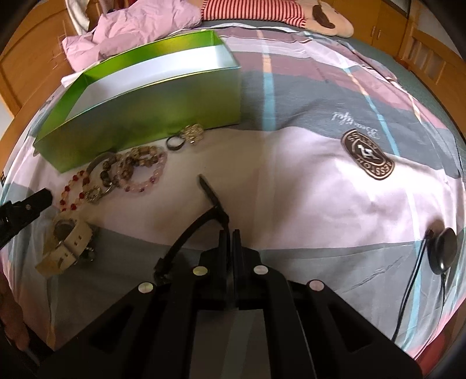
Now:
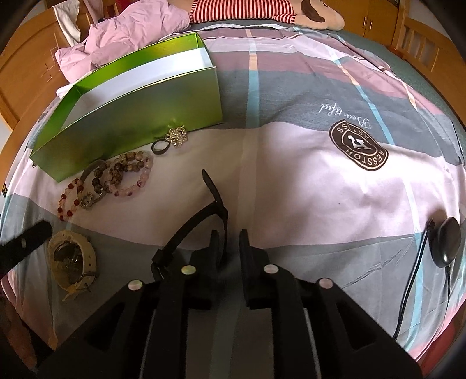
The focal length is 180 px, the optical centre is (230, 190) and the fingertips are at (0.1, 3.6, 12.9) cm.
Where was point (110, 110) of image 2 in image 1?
[121, 103]
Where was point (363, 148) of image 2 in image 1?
[372, 158]
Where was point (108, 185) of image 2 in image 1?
[118, 180]
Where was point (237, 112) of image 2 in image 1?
[254, 114]
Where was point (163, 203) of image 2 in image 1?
[176, 202]
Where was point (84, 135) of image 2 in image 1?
[91, 127]
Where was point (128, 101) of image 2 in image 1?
[140, 94]
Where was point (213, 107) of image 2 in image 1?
[231, 107]
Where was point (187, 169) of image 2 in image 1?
[202, 168]
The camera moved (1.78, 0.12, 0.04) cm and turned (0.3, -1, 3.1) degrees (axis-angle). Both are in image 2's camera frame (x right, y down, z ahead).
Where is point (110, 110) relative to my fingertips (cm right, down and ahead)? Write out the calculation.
Same point in image 1: (121, 103)
Lens distortion: too large to triangulate
Estimated depth ≈ 13.6 cm
Right of the camera ≈ -11.8 cm
Down from the camera ≈ -7.8 cm
From the fingertips = (right, down, depth) - fingertips = (-11.8, -7.8, 13.6) - (0.1, 3.6, 12.9) = (-11.9, -11.4, 0.7) cm
Between the fingers? no
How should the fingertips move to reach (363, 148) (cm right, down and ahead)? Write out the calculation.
Same point in image 1: (372, 158)
Lens distortion: too large to triangulate
Estimated depth ≈ 16.1 cm
Right of the camera ≈ 15.4 cm
Down from the camera ≈ -4.8 cm
From the fingertips = (right, down, depth) - fingertips = (15.4, -4.8, 16.1) - (0.1, 3.6, 12.9) = (15.3, -8.4, 3.2) cm
Between the fingers? no
